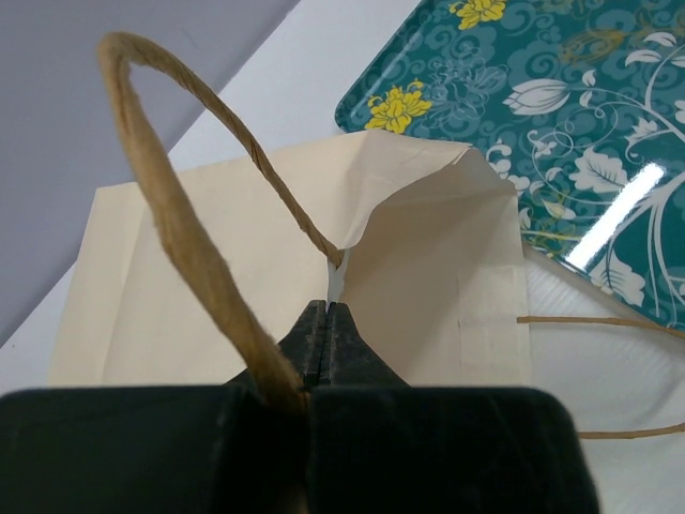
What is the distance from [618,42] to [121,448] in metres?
0.428

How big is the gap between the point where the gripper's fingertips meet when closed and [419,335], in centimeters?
18.0

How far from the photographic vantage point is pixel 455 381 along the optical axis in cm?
30.2

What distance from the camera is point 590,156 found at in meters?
0.315

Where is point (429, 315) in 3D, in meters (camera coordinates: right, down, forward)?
(0.064, 0.039, 0.317)

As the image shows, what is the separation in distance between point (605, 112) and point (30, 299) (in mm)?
637

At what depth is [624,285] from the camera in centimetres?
28.2

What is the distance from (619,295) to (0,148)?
1.773ft

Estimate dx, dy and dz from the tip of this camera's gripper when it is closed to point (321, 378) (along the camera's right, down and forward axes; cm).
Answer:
(0.1, 0.6, -6.8)

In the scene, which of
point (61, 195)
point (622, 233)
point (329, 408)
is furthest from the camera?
point (61, 195)

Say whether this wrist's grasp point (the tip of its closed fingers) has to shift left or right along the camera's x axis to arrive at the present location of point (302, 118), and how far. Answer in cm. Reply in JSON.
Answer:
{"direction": "left", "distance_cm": 3.9}

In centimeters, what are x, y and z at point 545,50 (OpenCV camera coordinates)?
(17.0, -18.1, 35.3)

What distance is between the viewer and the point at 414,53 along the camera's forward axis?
0.406 meters

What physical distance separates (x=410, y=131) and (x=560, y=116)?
12.3 cm

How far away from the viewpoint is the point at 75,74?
1.300 feet

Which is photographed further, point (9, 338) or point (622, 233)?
point (9, 338)

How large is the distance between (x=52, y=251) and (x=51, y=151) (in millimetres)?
129

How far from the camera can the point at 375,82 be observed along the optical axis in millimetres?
413

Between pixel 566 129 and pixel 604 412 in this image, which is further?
pixel 566 129

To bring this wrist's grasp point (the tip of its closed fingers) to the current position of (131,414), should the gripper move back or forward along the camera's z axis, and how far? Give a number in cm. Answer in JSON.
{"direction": "back", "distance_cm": 11.6}

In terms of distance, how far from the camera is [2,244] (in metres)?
0.448

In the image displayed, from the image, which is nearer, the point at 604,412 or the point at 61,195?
the point at 604,412

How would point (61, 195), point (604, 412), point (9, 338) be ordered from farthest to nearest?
point (9, 338) → point (61, 195) → point (604, 412)

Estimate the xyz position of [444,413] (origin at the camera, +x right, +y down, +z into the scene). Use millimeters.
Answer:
(8, 12, 33)

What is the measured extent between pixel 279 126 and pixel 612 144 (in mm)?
306

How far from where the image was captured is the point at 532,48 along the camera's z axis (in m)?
0.359

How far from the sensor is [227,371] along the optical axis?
0.313 m
